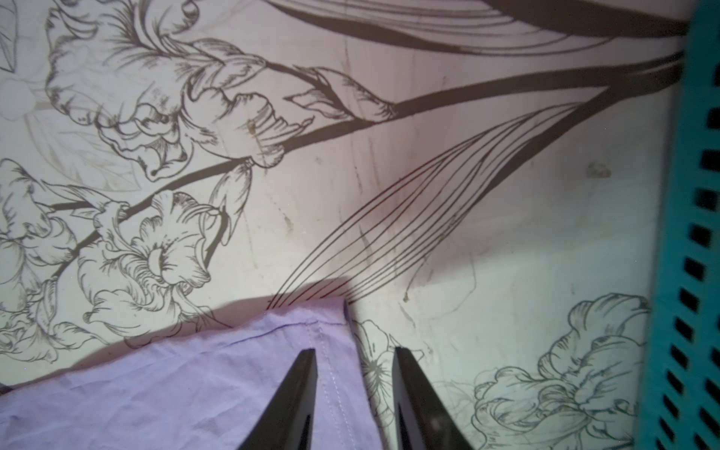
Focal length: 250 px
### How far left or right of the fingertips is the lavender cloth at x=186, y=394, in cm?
left by 9.7

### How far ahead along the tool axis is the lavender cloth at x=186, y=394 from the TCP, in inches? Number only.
1.0

